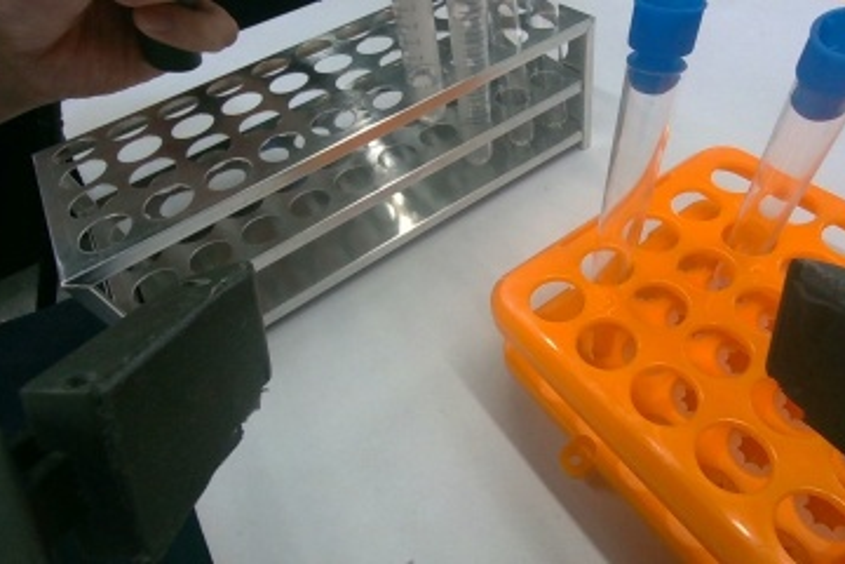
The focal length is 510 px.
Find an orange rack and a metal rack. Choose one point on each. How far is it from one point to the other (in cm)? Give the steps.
Orange rack: at (637, 341), depth ≈ 15.2 cm
Metal rack: at (285, 170), depth ≈ 19.3 cm
Difference across the image ≈ 13.5 cm
Depth difference = 19.3 − 15.2 = 4.1 cm
Total distance = √(difference across the image² + depth difference²) = √(13.5² + 4.1²) = 14.1 cm
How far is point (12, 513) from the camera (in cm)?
4.5
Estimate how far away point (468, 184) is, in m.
0.263
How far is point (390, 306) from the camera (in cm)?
23.6
